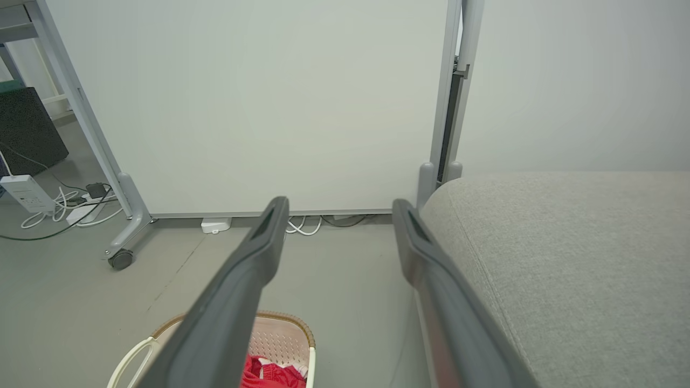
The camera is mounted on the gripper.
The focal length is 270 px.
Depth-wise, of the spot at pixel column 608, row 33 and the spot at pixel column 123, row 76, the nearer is the spot at pixel column 608, row 33.
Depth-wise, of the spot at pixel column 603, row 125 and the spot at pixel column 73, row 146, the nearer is the spot at pixel column 603, row 125.
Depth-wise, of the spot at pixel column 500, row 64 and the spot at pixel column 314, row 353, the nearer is the spot at pixel column 314, row 353.
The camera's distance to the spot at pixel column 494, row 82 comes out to 647 mm.
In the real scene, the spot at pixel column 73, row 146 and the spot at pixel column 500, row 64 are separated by 2599 mm, point to point.
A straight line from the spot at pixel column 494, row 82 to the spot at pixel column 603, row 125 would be 352 mm long.
